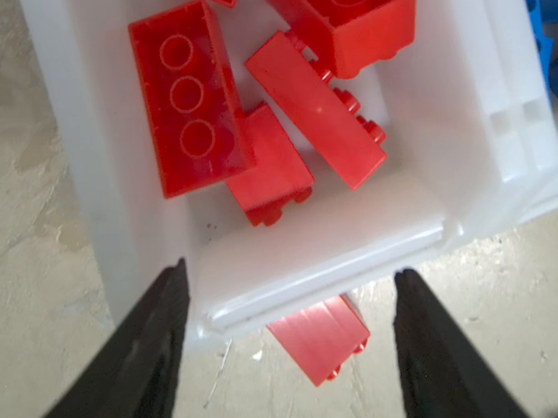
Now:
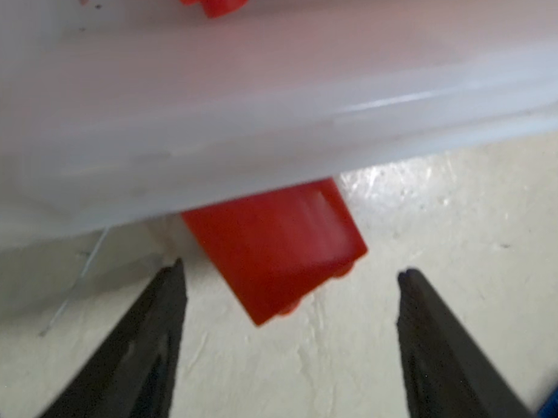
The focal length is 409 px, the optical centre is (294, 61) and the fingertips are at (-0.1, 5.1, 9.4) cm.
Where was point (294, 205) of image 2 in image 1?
[326, 312]
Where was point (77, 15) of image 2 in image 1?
[207, 232]
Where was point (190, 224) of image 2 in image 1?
[271, 331]
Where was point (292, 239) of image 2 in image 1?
[328, 331]
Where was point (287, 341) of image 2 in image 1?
[342, 401]
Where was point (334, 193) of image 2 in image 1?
[349, 301]
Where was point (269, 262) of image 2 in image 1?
[317, 347]
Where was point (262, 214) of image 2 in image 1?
[309, 320]
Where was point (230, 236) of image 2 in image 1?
[293, 335]
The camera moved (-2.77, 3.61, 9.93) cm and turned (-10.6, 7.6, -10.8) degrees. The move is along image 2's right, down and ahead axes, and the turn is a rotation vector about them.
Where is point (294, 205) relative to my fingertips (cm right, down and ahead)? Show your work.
In image 1: (326, 312)
Lens distortion: small, but non-square pixels can throw off triangulation
Estimated depth ≈ 9.2 cm
Right of the camera ≈ 0.0 cm
Down from the camera ≈ 3.0 cm
Offset = (right, down, depth) - fingertips = (0.0, 3.0, 9.2) - (-0.1, 5.1, 9.4) = (0.1, -2.1, -0.2) cm
Is that point where the fingertips would close? no
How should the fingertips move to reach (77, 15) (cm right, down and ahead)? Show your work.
In image 1: (207, 232)
Lens distortion: small, but non-square pixels can throw off triangulation
Estimated depth ≈ 8.5 cm
Right of the camera = (x - centre x) * depth / focal length = (77 - 294) * 8.5 / 409 = -4.5 cm
Down from the camera = (y - centre y) * depth / focal length = (15 - 61) * 8.5 / 409 = -1.0 cm
Offset = (right, down, depth) - fingertips = (-4.5, -1.0, 8.5) - (-0.1, 5.1, 9.4) = (-4.4, -6.1, -0.9) cm
Is that point where the fingertips would close? no
